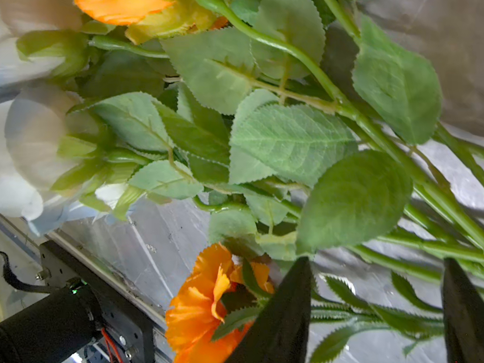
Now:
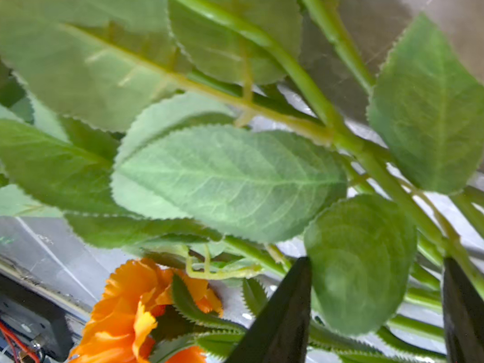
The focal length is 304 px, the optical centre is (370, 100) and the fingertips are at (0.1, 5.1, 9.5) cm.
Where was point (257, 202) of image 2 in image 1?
[302, 156]
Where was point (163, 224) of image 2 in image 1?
[244, 192]
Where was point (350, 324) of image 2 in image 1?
[356, 235]
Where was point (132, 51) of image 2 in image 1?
[236, 68]
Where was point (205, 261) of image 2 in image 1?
[269, 231]
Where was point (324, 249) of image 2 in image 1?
[341, 182]
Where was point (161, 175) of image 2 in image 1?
[252, 142]
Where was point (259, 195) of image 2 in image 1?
[303, 151]
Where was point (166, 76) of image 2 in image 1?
[249, 80]
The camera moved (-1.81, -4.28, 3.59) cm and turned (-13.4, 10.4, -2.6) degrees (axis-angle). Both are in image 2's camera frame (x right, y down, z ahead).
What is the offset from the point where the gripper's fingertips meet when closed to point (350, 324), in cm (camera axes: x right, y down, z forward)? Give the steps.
Match in image 1: (356, 235)
Lens distortion: small
Corrected for the turn = (356, 235) rotated by (13.4, -10.4, 2.6) degrees = (298, 157)
Disparity in y = 157 - 324 = -167 px
Pixels from centre = 157 - 100 = 57 px
Depth = (focal length * move down - pixels from centre * move ahead) / disparity = (304 * (-4.28) - 57 * 3.59) / (-167) = (-1301.12 - 204.63) / (-167) = -1505.75 / (-167) = 9.0 cm
Right of the camera ≈ -0.6 cm
Down from the camera ≈ 6.2 cm
Offset = (right, down, depth) - fingertips = (-0.6, 6.2, 9.0) - (0.1, 5.1, 9.5) = (-0.7, 1.1, -0.5) cm
Is that point where the fingertips would close? yes
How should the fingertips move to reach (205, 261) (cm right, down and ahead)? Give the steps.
Match in image 1: (269, 231)
Lens distortion: small
Corrected for the turn = (269, 231) rotated by (13.4, -10.4, 2.6) degrees = (208, 154)
Disparity in y = 154 - 261 = -107 px
Pixels from centre = 154 - 100 = 54 px
Depth = (focal length * move down - pixels from centre * move ahead) / disparity = (304 * (-4.28) - 54 * 3.59) / (-107) = (-1301.12 - 193.86) / (-107) = -1494.98 / (-107) = 14.0 cm
Right of the camera ≈ -7.7 cm
Down from the camera ≈ 6.9 cm
Offset = (right, down, depth) - fingertips = (-7.7, 6.9, 14.0) - (0.1, 5.1, 9.5) = (-7.8, 1.8, 4.5) cm
Is that point where the fingertips would close? no
